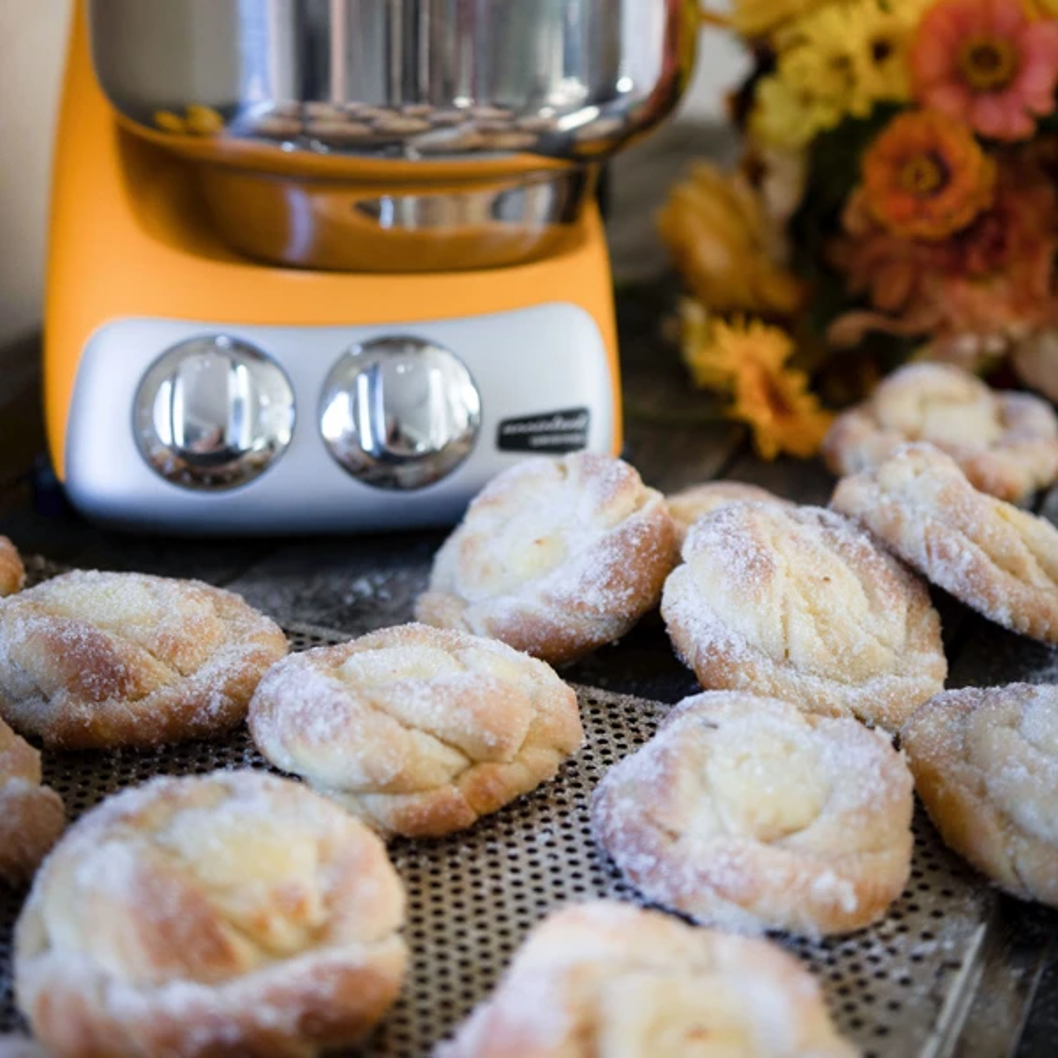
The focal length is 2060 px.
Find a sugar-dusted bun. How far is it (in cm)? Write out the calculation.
Position in the image: (418, 727)
Edge pixels: (249, 720), (581, 730)
Size in the image = sqrt((581 - 249)^2 + (730 - 720)^2) = 332 px
True size ≈ 9.9 cm
Depth = focal length * true size / size in the image = 2060 * 9.9 / 332 = 61.4 cm
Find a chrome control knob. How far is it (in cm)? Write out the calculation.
Position in the image: (214, 413)
Edge pixels: (136, 438), (291, 390)
Size in the image = sqrt((291 - 136)^2 + (438 - 390)^2) = 162 px
True size ≈ 5.8 cm
Depth = focal length * true size / size in the image = 2060 * 5.8 / 162 = 73.8 cm
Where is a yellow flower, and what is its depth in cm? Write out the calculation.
Position in the image: (755, 379)
Edge pixels: (681, 304), (819, 447)
Size in the image = sqrt((819 - 681)^2 + (447 - 304)^2) = 199 px
True size ≈ 8.7 cm
Depth = focal length * true size / size in the image = 2060 * 8.7 / 199 = 90.1 cm
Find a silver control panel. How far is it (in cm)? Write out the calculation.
Position in the image: (323, 420)
Edge pixels: (69, 447), (609, 388)
Size in the image = sqrt((609 - 69)^2 + (447 - 388)^2) = 543 px
True size ≈ 19.8 cm
Depth = focal length * true size / size in the image = 2060 * 19.8 / 543 = 75.1 cm
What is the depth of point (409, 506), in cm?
77.4
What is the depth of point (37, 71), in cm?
86.8
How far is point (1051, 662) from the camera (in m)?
0.723
